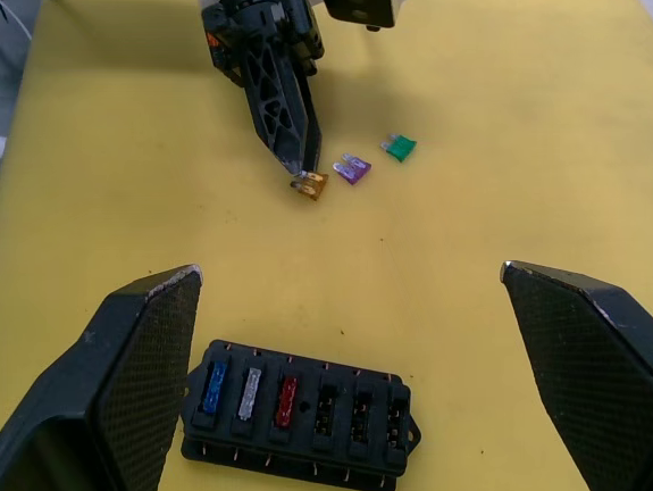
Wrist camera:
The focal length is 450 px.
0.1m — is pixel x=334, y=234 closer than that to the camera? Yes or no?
No
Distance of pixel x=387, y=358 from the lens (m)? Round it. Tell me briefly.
From the lens, pixel x=387, y=358 is about 0.23m away.
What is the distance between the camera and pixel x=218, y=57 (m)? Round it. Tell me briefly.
The camera is separated from pixel x=218, y=57 by 0.24m.
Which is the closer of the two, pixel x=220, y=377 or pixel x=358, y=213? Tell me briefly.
Between pixel x=358, y=213 and pixel x=220, y=377, the nearer to the camera turns out to be pixel x=220, y=377.
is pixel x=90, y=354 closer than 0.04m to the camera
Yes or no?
No
